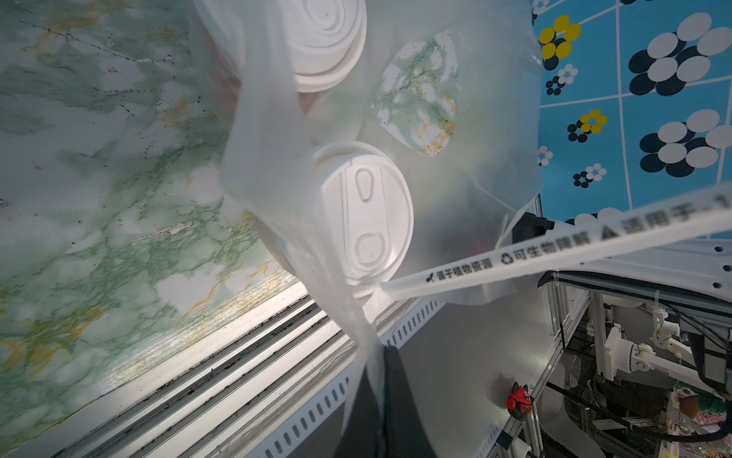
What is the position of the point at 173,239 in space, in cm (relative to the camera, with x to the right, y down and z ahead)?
(-19.1, 2.1, 23.9)

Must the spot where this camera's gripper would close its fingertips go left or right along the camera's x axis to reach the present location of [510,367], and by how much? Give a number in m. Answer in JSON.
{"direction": "right", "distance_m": 0.323}

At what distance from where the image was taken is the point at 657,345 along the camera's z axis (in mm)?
923

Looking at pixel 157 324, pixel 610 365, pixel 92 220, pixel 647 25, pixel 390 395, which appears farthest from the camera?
pixel 610 365

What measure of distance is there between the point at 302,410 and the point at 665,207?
1.249 ft

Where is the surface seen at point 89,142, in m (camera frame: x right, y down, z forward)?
(-0.231, -0.054, 0.205)

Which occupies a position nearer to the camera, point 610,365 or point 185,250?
point 185,250

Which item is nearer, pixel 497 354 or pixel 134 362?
pixel 134 362

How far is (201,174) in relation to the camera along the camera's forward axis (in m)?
0.25

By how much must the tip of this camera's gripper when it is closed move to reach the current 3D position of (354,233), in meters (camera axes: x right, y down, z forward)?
(-0.013, -0.041, 0.051)

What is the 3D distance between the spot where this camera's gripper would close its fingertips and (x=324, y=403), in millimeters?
310

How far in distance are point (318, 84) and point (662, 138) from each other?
66.4cm

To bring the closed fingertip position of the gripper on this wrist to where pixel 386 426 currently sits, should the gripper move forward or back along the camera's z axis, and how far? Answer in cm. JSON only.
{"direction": "back", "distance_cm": 2.6}

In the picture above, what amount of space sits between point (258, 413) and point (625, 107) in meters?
0.78

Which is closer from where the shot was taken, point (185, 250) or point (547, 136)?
point (185, 250)

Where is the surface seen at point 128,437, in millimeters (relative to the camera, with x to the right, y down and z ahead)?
(-221, 185, 227)

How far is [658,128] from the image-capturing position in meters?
0.48

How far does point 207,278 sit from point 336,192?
203 millimetres

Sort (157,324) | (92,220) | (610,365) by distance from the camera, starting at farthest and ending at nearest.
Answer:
1. (610,365)
2. (157,324)
3. (92,220)

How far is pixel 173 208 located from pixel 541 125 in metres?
0.73

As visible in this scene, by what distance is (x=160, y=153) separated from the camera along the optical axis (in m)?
0.23

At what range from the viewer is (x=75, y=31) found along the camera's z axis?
7.79 inches

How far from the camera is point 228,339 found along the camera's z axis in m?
0.27

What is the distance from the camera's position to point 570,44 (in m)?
0.53

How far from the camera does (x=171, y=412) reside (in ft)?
0.80

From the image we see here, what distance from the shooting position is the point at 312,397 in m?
0.33

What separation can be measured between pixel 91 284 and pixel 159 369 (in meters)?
0.09
